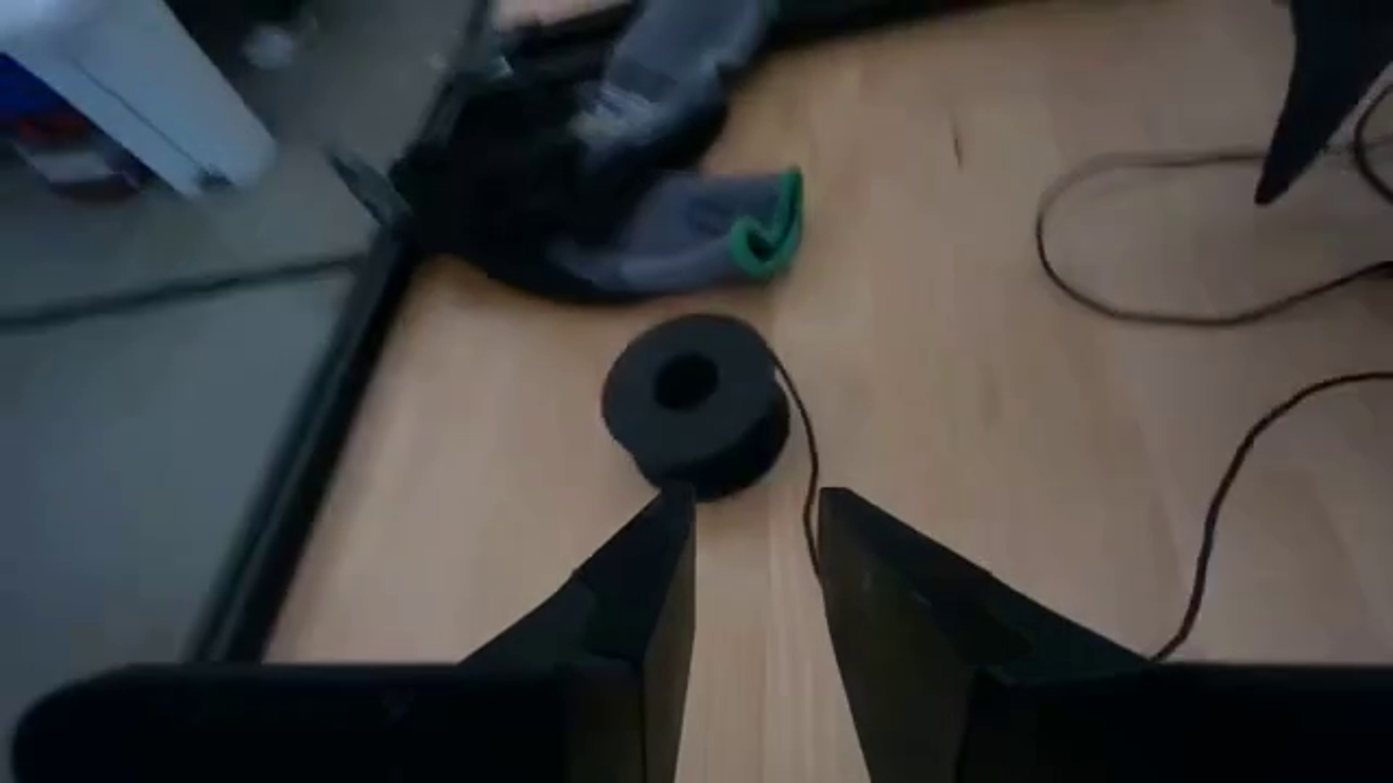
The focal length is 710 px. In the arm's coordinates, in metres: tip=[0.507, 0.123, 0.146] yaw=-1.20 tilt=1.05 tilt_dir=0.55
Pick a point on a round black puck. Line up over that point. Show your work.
Round black puck: at (697, 403)
Spot straight below the gripper: (875, 737)
Offset right in the picture ≈ -0.045 m
Offset up in the picture ≈ 0.112 m
Picture right, in the arm's axes = (cos(yaw), sin(yaw)) = (cos(-1.20), sin(-1.20)) = (0.362, -0.932)
Picture up, in the arm's axes = (-sin(yaw), cos(yaw)) = (0.932, 0.362)
Move = offset right * picture right + offset up * picture up = -0.045 * (0.362, -0.932) + 0.112 * (0.932, 0.362) = (0.088, 0.082) m
Goal = tip + move = (0.507, 0.123) + (0.088, 0.082) = (0.595, 0.205) m
Length of the move = sqrt(0.088^2 + 0.082^2) = 0.120 m
Already lined up (within 0.02 m)? 0.120 >= 0.02, so no
